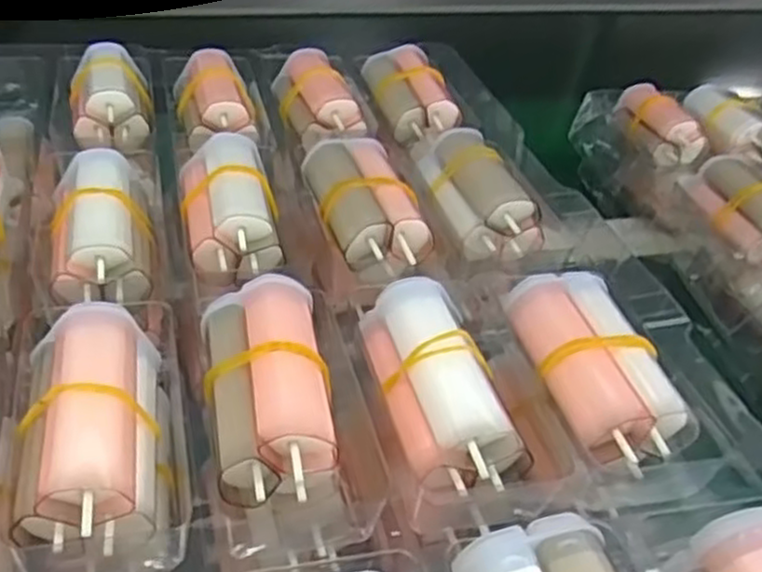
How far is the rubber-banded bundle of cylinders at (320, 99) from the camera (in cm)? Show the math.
Edge pixels: (296, 49), (331, 134)
True size: about 4.6 cm
Size in the image = sqrt((331 - 296)^2 + (134 - 49)^2) = 92 px
Focal length: about 730 px
Depth = focal length * true size / size in the image = 730 * 4.6 / 92 = 36.5 cm
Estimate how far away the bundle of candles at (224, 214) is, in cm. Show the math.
Edge pixels: (213, 134), (246, 278)
True size: about 5.9 cm
Size in the image = sqrt((246 - 213)^2 + (278 - 134)^2) = 148 px
Depth = focal length * true size / size in the image = 730 * 5.9 / 148 = 29.1 cm
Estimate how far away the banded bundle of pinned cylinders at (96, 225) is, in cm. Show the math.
Edge pixels: (102, 148), (102, 299)
True size: about 5.7 cm
Size in the image = 299 - 148 = 151 px
Depth = focal length * true size / size in the image = 730 * 5.7 / 151 = 27.6 cm
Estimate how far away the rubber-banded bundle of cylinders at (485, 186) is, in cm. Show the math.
Edge pixels: (446, 129), (516, 259)
True size: about 6.2 cm
Size in the image = sqrt((516 - 446)^2 + (259 - 129)^2) = 148 px
Depth = focal length * true size / size in the image = 730 * 6.2 / 148 = 30.6 cm
